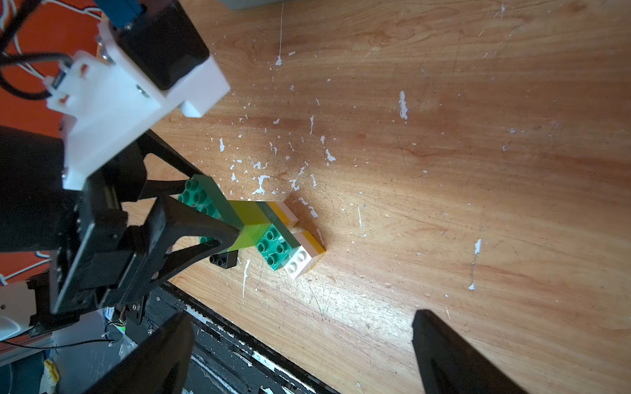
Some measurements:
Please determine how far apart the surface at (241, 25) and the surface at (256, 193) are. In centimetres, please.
Approximately 23.8 cm.
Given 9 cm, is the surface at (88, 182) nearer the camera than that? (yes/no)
no
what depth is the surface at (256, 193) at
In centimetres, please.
Close to 31.4 cm.
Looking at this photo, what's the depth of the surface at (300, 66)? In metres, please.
Estimated at 0.292 m.
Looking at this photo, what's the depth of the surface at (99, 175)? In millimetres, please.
About 123 mm.
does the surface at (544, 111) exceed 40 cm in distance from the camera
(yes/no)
no
